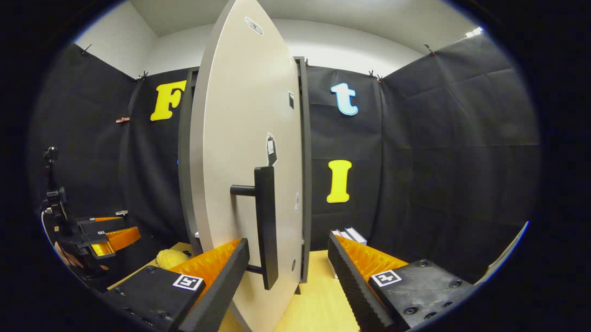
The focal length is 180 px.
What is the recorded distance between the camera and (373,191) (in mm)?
1075

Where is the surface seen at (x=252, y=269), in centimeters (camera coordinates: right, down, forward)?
(-4.2, 12.2, 14.4)

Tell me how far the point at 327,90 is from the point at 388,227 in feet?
3.572

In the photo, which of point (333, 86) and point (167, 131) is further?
point (333, 86)

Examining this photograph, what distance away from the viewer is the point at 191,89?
0.438m

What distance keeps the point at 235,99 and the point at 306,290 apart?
742 mm

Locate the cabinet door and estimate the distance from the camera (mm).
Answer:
(243, 178), 170 mm

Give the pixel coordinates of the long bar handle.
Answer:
(264, 227)

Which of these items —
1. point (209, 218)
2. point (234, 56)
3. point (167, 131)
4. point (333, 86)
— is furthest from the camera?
point (333, 86)

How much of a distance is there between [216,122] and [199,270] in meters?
0.127

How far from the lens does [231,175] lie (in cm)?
14.9

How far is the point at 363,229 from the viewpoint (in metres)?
1.079

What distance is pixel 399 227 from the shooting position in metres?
0.877

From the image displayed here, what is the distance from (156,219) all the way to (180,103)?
0.806 meters

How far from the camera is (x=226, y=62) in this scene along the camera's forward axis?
13.0 centimetres

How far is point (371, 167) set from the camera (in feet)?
3.497

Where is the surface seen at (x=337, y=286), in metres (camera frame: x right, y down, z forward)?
(0.185, 0.558, 0.530)

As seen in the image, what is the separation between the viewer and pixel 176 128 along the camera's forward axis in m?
0.781

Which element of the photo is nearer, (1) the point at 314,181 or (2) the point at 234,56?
(2) the point at 234,56
